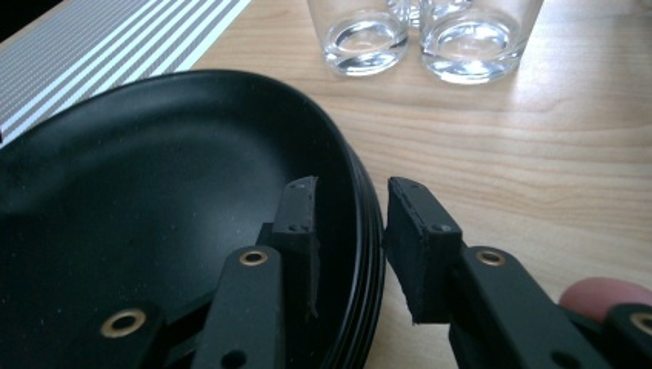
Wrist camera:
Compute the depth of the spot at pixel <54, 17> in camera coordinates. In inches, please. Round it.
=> Approximately 17 inches.
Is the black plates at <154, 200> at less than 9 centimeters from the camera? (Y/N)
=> N.
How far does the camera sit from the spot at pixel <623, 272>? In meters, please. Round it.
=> I'd say 0.13 meters.
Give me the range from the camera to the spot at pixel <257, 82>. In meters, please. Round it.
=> I'd say 0.18 meters.
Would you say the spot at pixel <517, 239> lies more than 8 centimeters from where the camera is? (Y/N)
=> Y.
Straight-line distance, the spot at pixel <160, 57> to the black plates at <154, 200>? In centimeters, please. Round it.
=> I get 19 centimeters.
